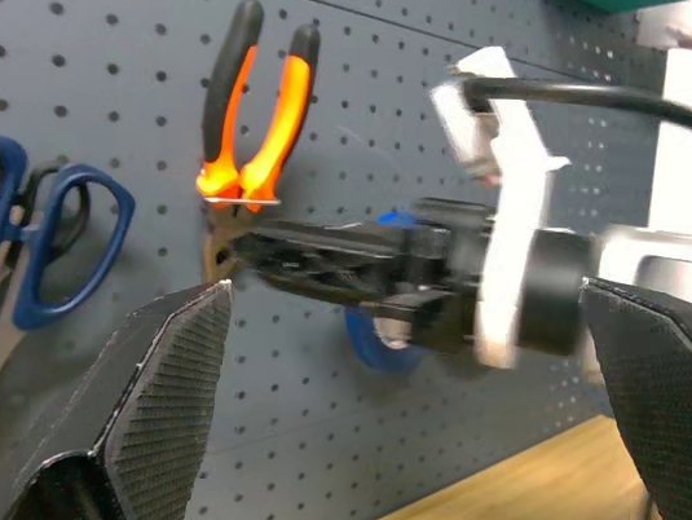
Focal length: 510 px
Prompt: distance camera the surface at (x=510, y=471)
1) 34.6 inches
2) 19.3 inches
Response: 2)

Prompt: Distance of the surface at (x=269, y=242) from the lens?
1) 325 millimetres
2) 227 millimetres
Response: 2)

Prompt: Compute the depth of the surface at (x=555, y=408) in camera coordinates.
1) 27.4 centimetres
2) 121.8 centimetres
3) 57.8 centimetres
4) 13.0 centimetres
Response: 3)

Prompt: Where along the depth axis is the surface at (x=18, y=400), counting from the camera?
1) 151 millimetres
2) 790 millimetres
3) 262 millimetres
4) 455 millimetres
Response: 3)

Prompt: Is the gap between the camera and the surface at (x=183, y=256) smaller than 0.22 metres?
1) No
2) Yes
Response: 1)

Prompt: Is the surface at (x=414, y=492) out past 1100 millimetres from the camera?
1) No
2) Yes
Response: 1)

